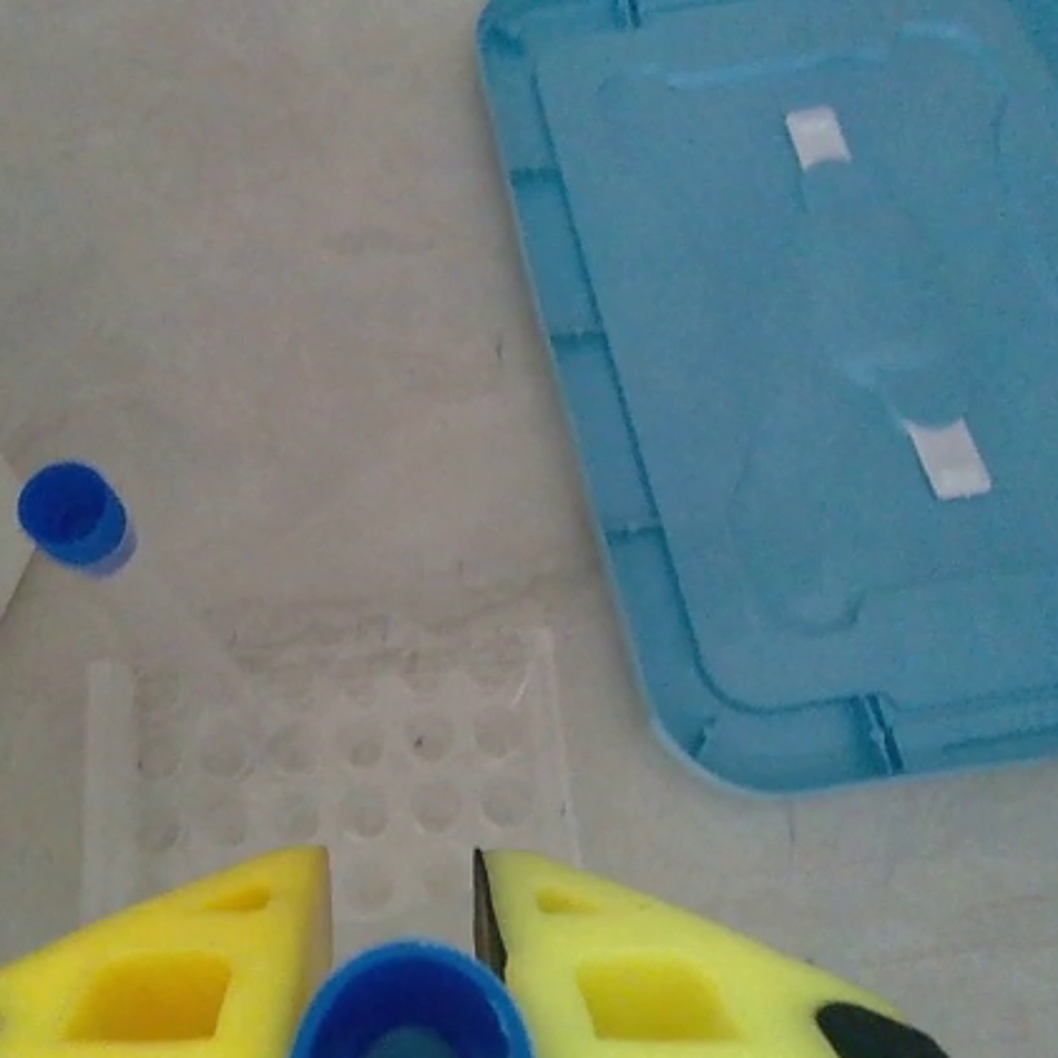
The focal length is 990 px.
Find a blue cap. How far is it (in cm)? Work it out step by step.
Location: (410, 1041)
Edges: (297, 1036), (529, 1036)
Size in pixels = 529 − 297 = 232 px
Real size ≈ 1.4 cm
Distance = focal length × real size ÷ size in pixels = 990 × 1.4 ÷ 232 = 6.0 cm
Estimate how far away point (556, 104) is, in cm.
38.8
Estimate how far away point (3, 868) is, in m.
0.294
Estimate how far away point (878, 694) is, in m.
0.297
